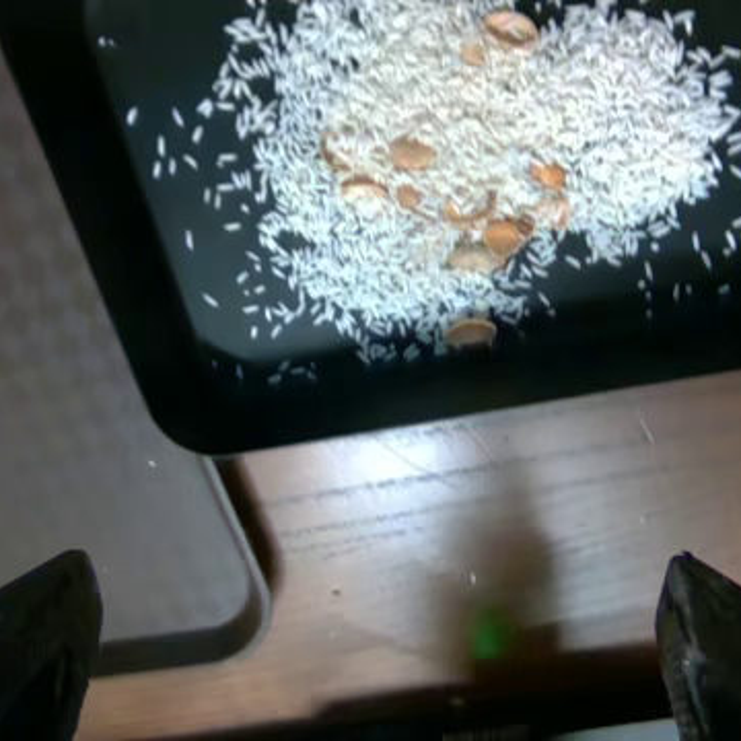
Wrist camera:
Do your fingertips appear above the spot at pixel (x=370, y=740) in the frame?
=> Yes.
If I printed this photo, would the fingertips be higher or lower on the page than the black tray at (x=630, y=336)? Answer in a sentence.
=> In the photo, the fingertips appear lower than the black tray at (x=630, y=336).
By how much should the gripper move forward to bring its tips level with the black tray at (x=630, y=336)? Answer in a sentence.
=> I'd say 16.8cm.
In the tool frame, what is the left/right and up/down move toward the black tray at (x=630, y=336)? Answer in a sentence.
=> It's 9.9cm right and 2.5cm down.
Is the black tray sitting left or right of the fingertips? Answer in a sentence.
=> For the black tray, it's right.
